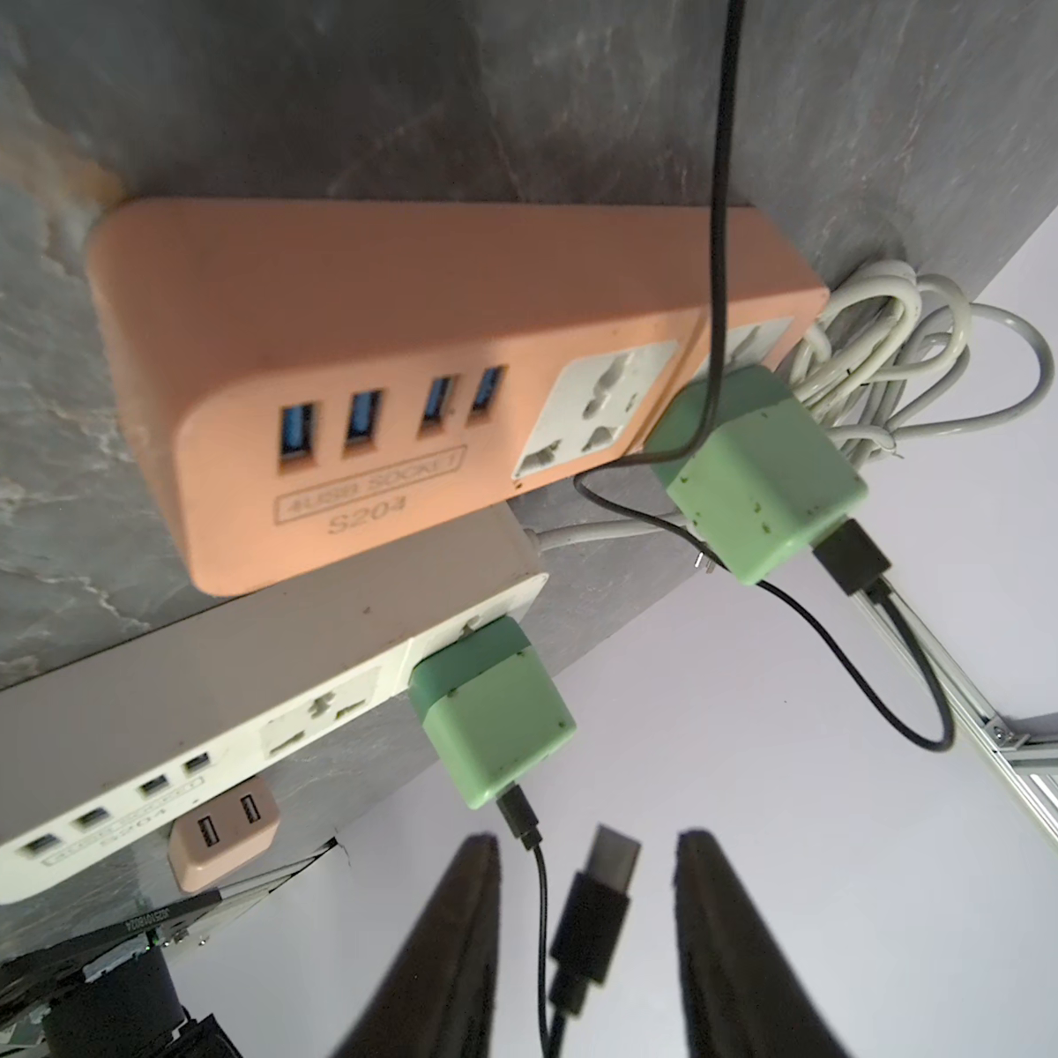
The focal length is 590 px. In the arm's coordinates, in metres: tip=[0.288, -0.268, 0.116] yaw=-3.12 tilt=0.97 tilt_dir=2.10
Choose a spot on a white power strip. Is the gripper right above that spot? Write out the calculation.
White power strip: at (47, 773)
Going straight down, the gripper lands at: (374, 528)
Error right in the picture: about -0.087 m
Error up in the picture: about -0.031 m
Picture right, in the arm's axes = (cos(yaw), sin(yaw)) = (cos(-3.12), sin(-3.12)) = (-1.000, -0.022)
Picture up, in the arm's axes = (-sin(yaw), cos(yaw)) = (0.022, -1.000)
Move = error right * picture right + error up * picture up = -0.087 * (-1.000, -0.022) + (-0.031) * (0.022, -1.000) = (0.086, 0.033) m
Target = tip + move = (0.288, -0.268) + (0.086, 0.033) = (0.374, -0.235) m
Distance to move = sqrt(0.086^2 + 0.033^2) = 0.092 m
Lined up (within 0.02 m)? 0.092 >= 0.02, so no
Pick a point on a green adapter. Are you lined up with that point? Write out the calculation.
Green adapter: at (770, 487)
Going straight down, the gripper lands at: (374, 528)
Error right in the picture: about 0.076 m
Error up in the picture: about -0.025 m (measured in the arm's xy plane; from this camera angle, the point appears above the landing spot)
Picture right, in the arm's axes = (cos(yaw), sin(yaw)) = (cos(-3.12), sin(-3.12)) = (-1.000, -0.022)
Picture up, in the arm's axes = (-sin(yaw), cos(yaw)) = (0.022, -1.000)
Move = error right * picture right + error up * picture up = 0.076 * (-1.000, -0.022) + (-0.025) * (0.022, -1.000) = (-0.077, 0.023) m
Target = tip + move = (0.288, -0.268) + (-0.077, 0.023) = (0.211, -0.245) m
Distance to move = sqrt((-0.077)^2 + 0.023^2) = 0.080 m
Lined up (within 0.02 m)? 0.080 >= 0.02, so no
